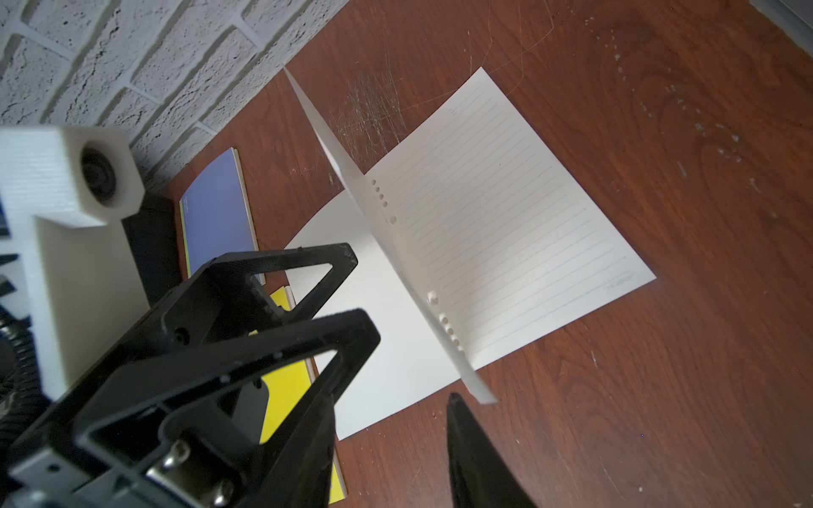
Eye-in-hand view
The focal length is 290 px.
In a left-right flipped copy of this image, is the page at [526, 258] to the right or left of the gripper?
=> left
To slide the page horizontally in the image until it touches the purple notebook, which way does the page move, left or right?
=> left
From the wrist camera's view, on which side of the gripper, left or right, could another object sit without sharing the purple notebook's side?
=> right
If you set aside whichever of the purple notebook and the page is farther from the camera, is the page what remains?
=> yes
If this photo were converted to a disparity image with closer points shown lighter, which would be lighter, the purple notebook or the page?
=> the page
